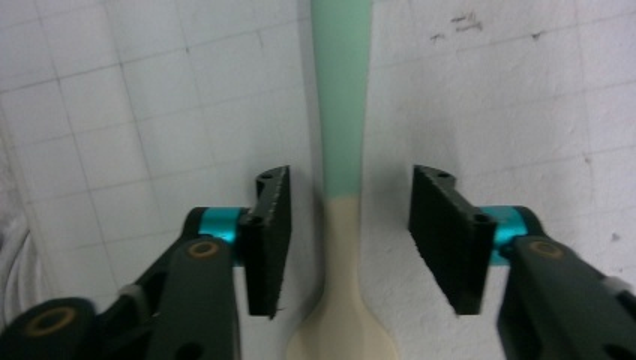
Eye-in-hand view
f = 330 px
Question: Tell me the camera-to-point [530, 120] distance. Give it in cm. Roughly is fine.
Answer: 10 cm

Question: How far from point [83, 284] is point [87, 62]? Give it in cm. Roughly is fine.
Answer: 8 cm

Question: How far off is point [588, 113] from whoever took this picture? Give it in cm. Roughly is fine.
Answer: 10 cm

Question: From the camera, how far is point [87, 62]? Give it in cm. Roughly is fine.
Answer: 11 cm

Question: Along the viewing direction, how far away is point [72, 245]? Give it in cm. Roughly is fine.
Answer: 12 cm

